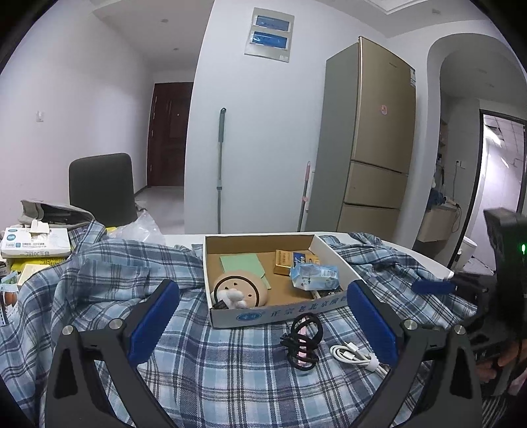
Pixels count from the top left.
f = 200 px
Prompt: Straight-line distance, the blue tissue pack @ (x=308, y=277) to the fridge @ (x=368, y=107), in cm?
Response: 107.1 cm.

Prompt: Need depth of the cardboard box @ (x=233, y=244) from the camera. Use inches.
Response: 15.4 in.

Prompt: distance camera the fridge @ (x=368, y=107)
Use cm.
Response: 88.9 cm.

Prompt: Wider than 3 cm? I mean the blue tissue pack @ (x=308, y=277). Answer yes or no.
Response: Yes.

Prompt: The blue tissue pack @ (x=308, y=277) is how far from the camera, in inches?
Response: 11.7 in.

